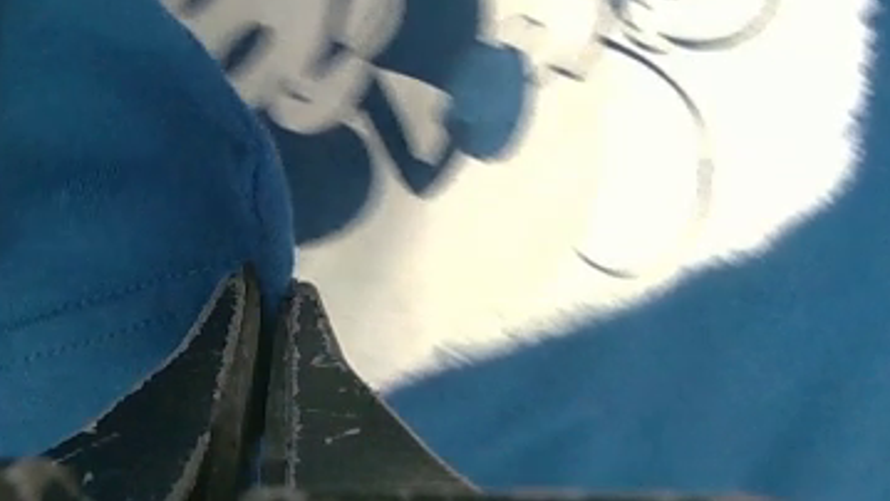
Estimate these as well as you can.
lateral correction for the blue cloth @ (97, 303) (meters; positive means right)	-0.03
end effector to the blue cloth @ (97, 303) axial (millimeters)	15
